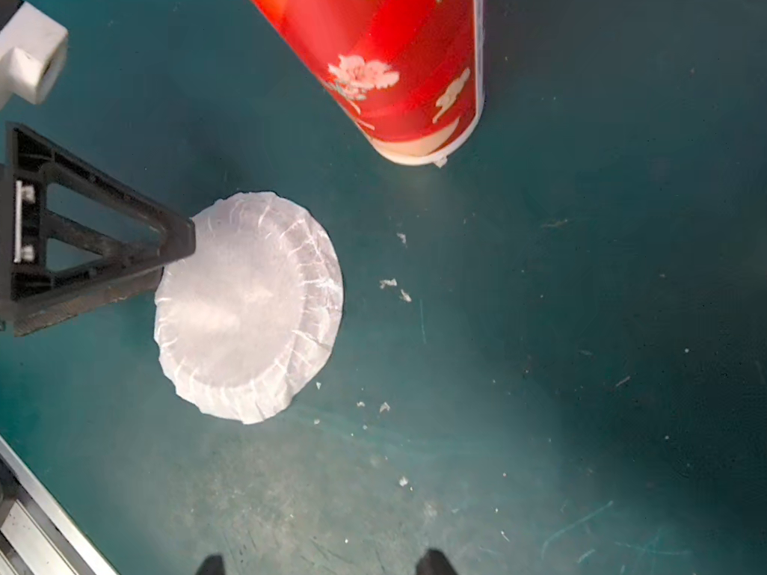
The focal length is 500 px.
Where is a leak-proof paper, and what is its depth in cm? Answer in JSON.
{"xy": [250, 314], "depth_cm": 26.9}
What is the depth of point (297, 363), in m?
0.256
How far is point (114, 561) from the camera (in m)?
0.279
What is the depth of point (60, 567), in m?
0.287
